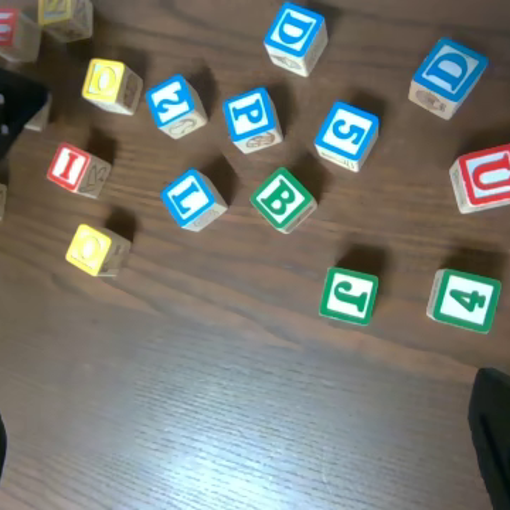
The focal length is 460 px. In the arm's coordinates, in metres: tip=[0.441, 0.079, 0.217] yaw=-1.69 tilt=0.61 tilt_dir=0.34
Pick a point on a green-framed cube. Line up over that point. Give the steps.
Green-framed cube: pixel (349, 289)
Going straight down, the gripper lands at: (320, 341)
Offset right in the image ≈ 0.020 m
Offset up in the image ≈ 0.034 m
Image right, in the arm's axes = (cos(yaw), sin(yaw)) = (cos(-1.69), sin(-1.69)) = (-0.119, -0.993)
Image up, in the arm's axes = (-sin(yaw), cos(yaw)) = (0.993, -0.119)
Move = offset right × image right + offset up × image up = 0.020 × (-0.119, -0.993) + 0.034 × (0.993, -0.119) = (0.031, -0.024) m
Target = tip + move = (0.441, 0.079) + (0.031, -0.024) = (0.472, 0.055) m
Length of the move = √(0.031² + (-0.024)²) = 0.039 m
Lined up to begin with (within 0.02 m)? 0.039 ≥ 0.02, so no
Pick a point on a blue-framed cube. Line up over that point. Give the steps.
Blue-framed cube: pixel (449, 71)
Going straight down, the gripper lands at: (320, 341)
Offset right in the image ≈ 0.081 m
Offset up in the image ≈ 0.159 m
Image right, in the arm's axes = (cos(yaw), sin(yaw)) = (cos(-1.69), sin(-1.69)) = (-0.119, -0.993)
Image up, in the arm's axes = (-sin(yaw), cos(yaw)) = (0.993, -0.119)
Move = offset right × image right + offset up × image up = 0.081 × (-0.119, -0.993) + 0.159 × (0.993, -0.119) = (0.148, -0.099) m
Target = tip + move = (0.441, 0.079) + (0.148, -0.099) = (0.589, -0.020) m
Length of the move = √(0.148² + (-0.099)²) = 0.178 m
Lined up to begin with (within 0.02 m)? 0.178 ≥ 0.02, so no
